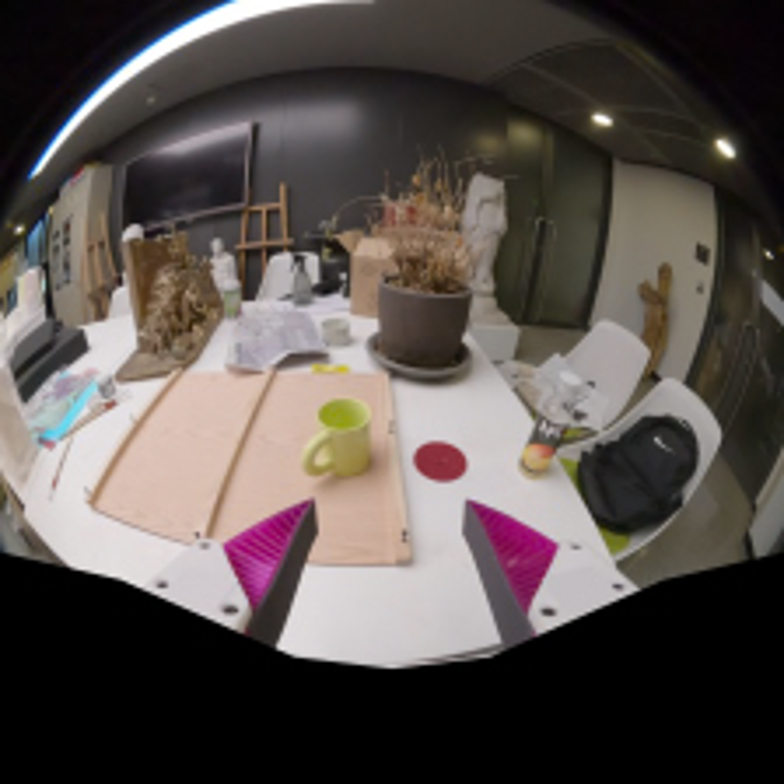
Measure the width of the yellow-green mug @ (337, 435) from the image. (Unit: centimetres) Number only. 7.3
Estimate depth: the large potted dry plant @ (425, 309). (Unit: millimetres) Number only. 627
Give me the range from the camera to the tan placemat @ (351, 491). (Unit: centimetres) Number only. 42.7
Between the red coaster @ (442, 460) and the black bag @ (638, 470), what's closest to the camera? red coaster
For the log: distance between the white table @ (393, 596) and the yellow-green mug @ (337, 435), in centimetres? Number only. 22.0
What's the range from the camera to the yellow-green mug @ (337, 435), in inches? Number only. 15.7
